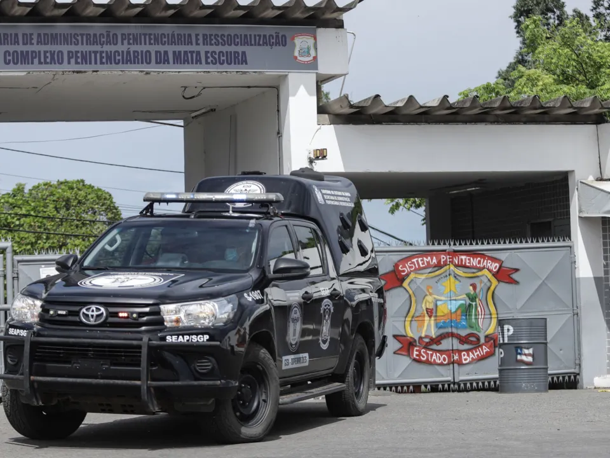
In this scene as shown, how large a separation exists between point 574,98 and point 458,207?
15136 mm

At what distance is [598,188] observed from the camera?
16.5 m

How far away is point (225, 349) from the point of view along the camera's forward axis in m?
8.57

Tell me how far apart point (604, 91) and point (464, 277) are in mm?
20394

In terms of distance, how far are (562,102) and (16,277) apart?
8.63 meters

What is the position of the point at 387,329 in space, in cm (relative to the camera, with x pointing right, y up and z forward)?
(119, -145, 1535)

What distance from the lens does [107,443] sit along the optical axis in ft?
30.2

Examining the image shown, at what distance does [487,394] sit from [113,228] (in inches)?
279

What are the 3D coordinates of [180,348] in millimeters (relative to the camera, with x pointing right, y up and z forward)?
(-993, -953, 8482)

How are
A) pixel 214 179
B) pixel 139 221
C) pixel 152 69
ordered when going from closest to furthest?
pixel 139 221, pixel 214 179, pixel 152 69

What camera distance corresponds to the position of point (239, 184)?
11928mm

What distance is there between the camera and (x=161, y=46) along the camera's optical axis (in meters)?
15.0

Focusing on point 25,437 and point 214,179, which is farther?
point 214,179

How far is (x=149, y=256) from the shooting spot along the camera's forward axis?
977cm

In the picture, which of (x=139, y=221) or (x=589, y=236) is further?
(x=589, y=236)

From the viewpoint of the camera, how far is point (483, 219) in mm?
21227

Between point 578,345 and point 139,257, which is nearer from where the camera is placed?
point 139,257

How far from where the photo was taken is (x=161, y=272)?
30.4ft

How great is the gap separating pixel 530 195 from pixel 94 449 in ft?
39.6

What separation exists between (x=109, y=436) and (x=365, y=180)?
946 cm

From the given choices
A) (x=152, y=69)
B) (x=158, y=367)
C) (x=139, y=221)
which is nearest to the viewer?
(x=158, y=367)

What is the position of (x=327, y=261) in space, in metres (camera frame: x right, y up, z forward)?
(0.23, -0.34, 11.09)

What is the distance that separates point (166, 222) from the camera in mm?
10067
